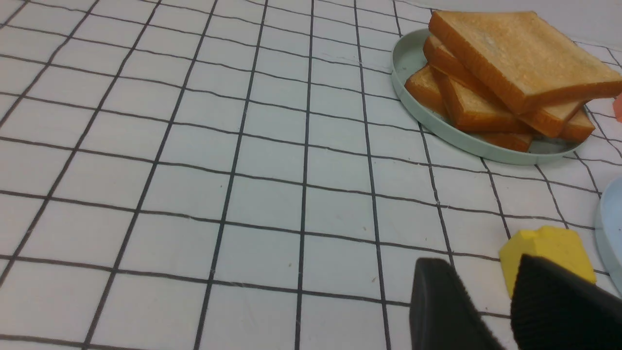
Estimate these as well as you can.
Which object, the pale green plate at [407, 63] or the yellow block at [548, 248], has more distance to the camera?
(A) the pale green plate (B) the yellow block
A

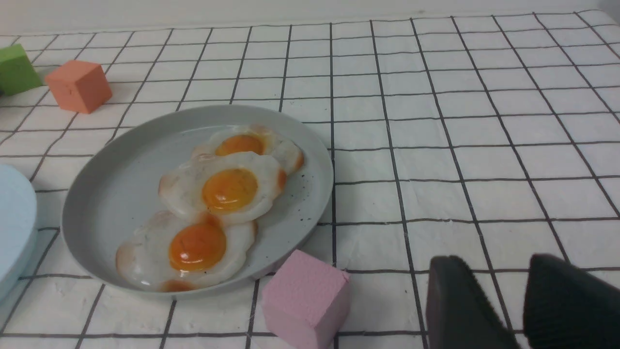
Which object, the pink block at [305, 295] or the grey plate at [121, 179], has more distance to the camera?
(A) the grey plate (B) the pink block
A

